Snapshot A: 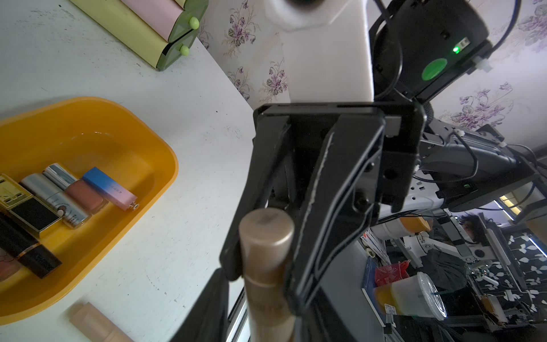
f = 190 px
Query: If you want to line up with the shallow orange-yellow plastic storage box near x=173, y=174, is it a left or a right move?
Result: left
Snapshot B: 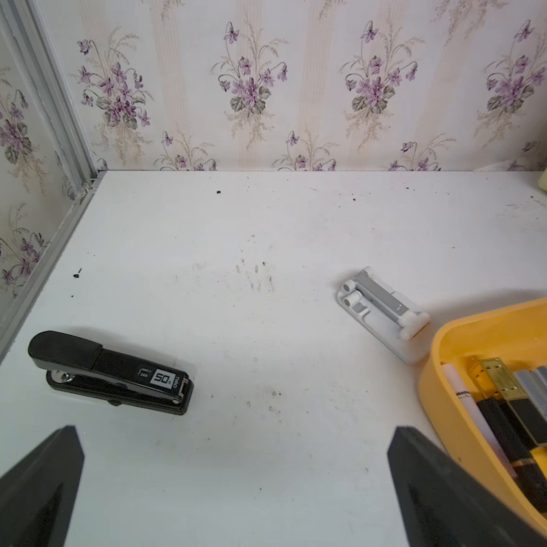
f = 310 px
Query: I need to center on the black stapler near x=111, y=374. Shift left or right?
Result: left
